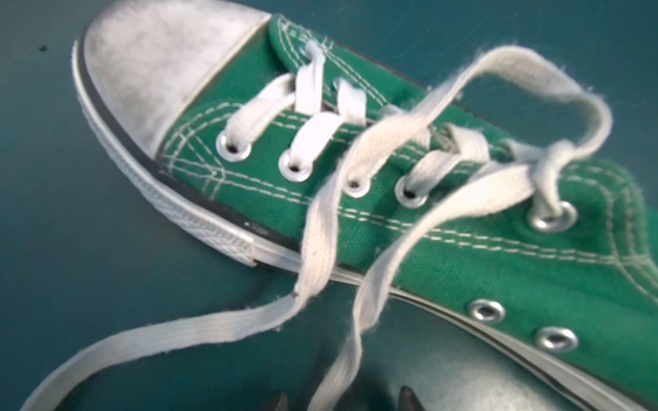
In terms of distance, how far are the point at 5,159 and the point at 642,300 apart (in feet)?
0.702

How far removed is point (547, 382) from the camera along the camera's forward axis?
0.313ft

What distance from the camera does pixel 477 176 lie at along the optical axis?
69 millimetres

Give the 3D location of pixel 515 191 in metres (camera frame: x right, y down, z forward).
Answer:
(0.042, -0.003, 0.065)

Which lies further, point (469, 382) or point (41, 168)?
point (41, 168)

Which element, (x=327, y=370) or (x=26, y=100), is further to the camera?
(x=26, y=100)

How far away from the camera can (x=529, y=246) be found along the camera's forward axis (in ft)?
0.231

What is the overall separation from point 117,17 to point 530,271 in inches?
5.51

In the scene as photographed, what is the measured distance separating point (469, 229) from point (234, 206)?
0.209 feet

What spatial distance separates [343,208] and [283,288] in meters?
0.045

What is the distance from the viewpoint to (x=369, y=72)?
0.106 metres

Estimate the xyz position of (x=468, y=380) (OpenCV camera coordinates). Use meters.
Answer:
(0.049, 0.058, 0.097)

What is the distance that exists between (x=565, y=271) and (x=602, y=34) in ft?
0.578

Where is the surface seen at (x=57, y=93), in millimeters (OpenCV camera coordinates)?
(-117, -45, 135)

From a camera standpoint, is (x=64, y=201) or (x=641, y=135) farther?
(x=641, y=135)

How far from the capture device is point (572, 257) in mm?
69

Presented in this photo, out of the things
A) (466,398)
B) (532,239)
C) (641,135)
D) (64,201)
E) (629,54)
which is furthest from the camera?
(629,54)

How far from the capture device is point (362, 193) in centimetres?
7.9

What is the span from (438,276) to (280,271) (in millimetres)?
60

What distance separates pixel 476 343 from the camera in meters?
0.102

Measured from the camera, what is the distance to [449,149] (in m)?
0.076

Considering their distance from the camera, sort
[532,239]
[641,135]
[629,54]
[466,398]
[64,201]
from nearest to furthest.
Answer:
[532,239]
[466,398]
[64,201]
[641,135]
[629,54]

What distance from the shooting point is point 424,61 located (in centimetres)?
15.3
